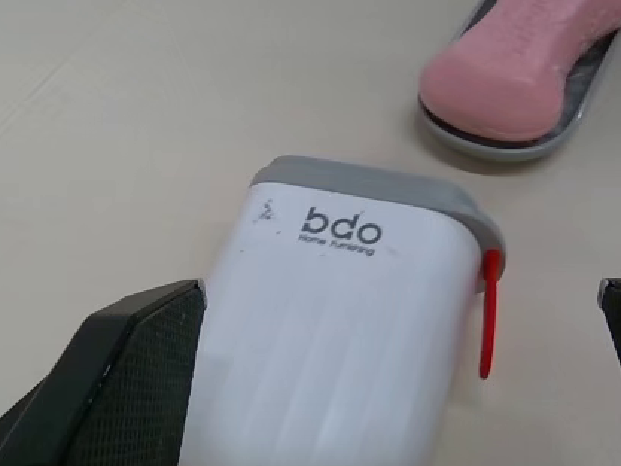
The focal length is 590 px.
> I wonder if the spot at pixel 428,416 is further away from the camera than the spot at pixel 599,48.
no
> How far back from the lens is the spot at pixel 478,268 in millimeters?
144 mm
> In this picture, how far from the camera is the spot at pixel 247,273 in millimeters?
140 mm
